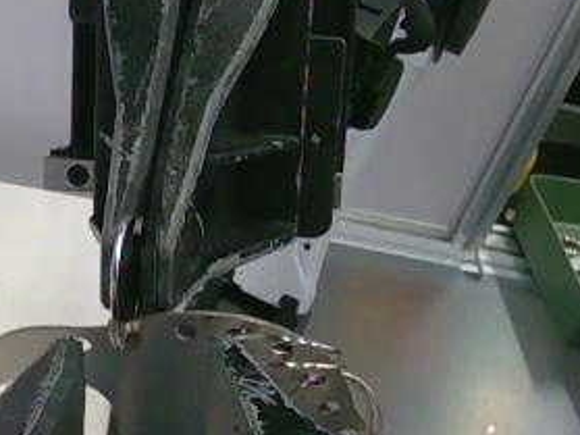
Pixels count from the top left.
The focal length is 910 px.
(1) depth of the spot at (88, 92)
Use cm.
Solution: Its depth is about 23.9 centimetres.
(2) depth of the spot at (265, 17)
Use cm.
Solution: Its depth is about 19.9 centimetres.
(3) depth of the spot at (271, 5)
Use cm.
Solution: Its depth is about 20.0 centimetres.
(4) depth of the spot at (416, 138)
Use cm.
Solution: Its depth is about 89.2 centimetres.
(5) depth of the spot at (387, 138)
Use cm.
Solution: Its depth is about 88.9 centimetres.
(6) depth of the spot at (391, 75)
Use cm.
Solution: Its depth is about 36.8 centimetres.
